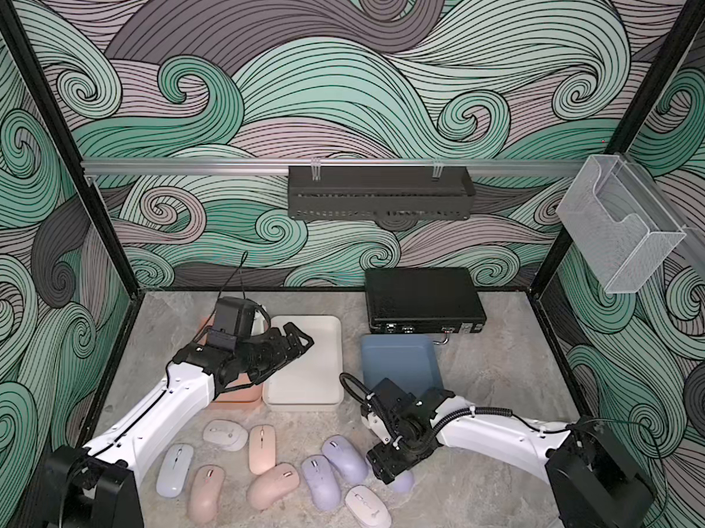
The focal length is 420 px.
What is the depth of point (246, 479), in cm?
88.2
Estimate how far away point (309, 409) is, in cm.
97.3
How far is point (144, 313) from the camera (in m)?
1.182
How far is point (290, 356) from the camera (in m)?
0.745
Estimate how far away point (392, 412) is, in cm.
70.0
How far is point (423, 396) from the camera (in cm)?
66.6
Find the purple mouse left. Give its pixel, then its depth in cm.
(325, 492), 84.5 cm
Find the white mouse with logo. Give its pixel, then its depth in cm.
(365, 506), 82.0 cm
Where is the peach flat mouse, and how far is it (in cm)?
(262, 437), 91.9 cm
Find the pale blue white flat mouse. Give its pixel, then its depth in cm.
(170, 480), 87.0 cm
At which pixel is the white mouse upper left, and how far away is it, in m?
(231, 435), 0.915 m
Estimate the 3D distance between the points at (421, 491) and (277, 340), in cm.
44.2
